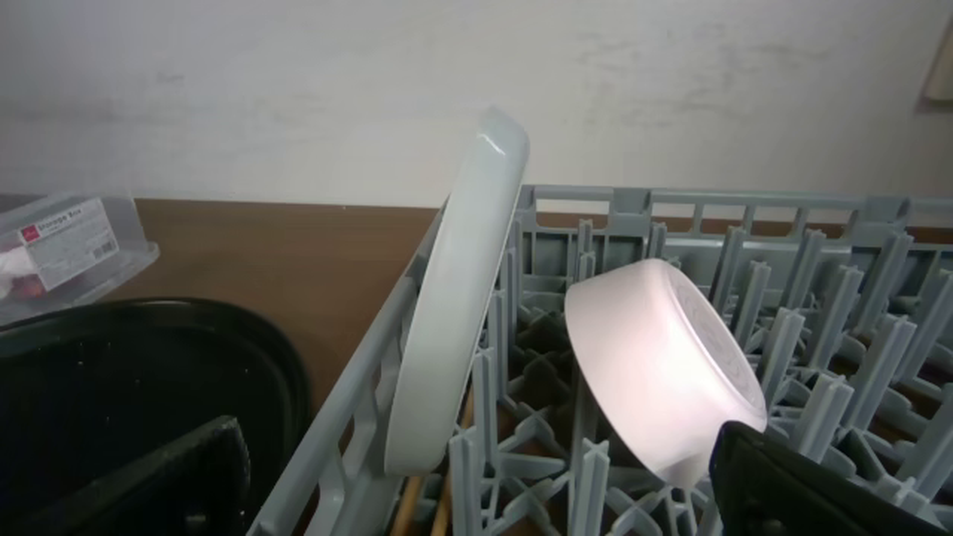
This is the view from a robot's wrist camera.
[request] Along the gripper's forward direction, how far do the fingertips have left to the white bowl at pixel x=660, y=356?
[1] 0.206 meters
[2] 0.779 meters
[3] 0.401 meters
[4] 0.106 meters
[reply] 4
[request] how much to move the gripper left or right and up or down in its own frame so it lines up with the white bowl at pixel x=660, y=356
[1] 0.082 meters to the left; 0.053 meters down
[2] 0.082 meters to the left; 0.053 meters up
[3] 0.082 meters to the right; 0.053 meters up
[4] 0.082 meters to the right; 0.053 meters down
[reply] 4
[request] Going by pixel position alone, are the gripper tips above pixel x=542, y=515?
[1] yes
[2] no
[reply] 1
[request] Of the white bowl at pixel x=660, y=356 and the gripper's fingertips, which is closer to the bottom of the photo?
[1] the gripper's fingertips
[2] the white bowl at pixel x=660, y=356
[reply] 1
